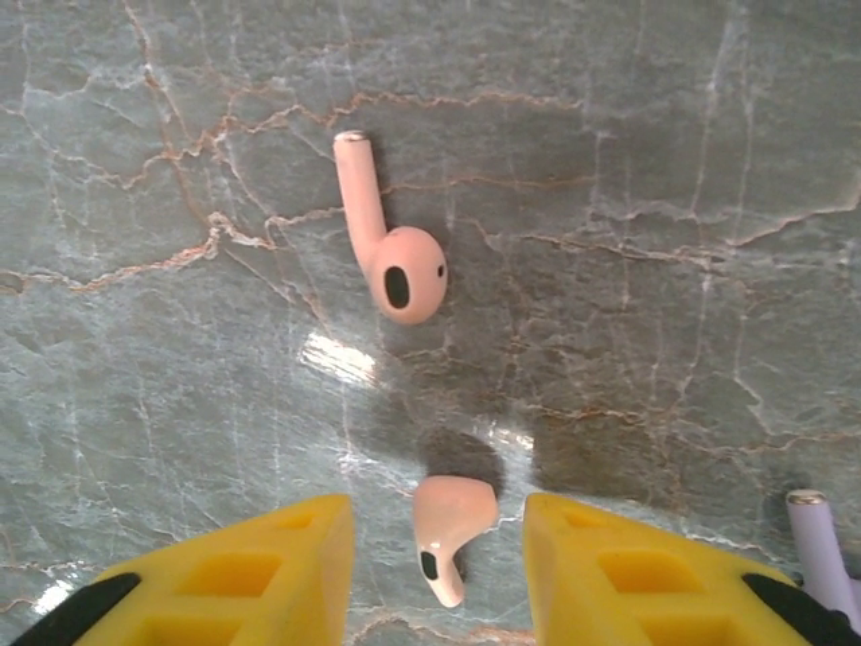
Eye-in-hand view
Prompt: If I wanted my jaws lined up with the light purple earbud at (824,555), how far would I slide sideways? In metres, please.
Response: 0.062 meters to the right

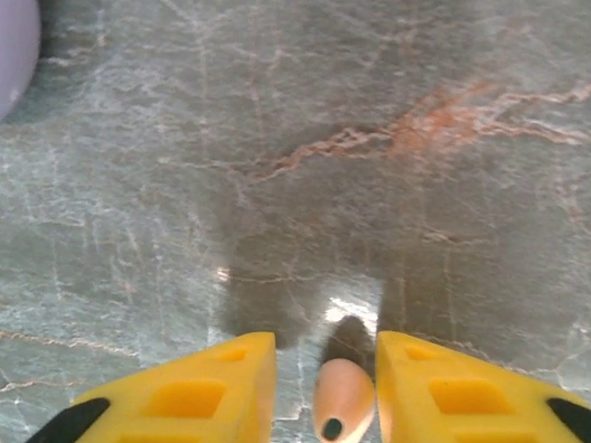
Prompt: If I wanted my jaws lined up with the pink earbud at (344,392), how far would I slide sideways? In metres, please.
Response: 0.004 meters to the right

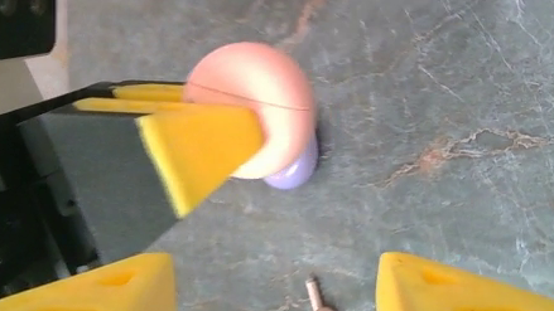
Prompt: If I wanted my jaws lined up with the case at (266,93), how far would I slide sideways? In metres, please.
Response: 0.003 meters to the left

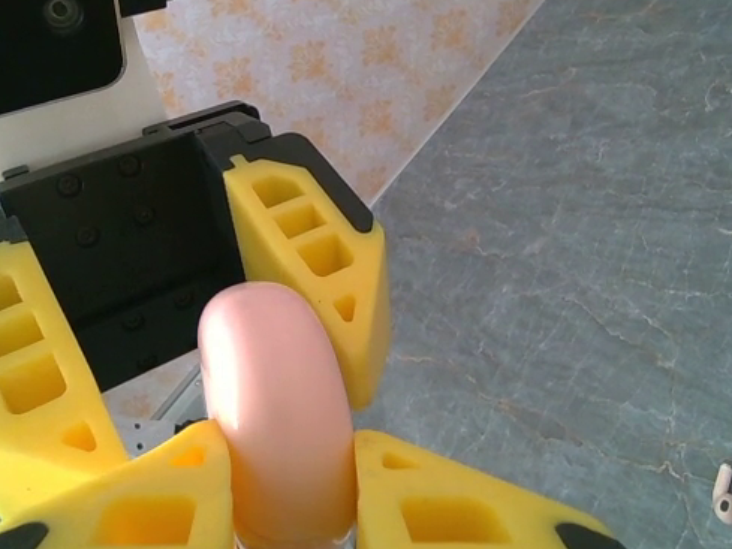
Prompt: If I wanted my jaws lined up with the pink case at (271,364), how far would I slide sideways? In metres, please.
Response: 0.004 meters to the left

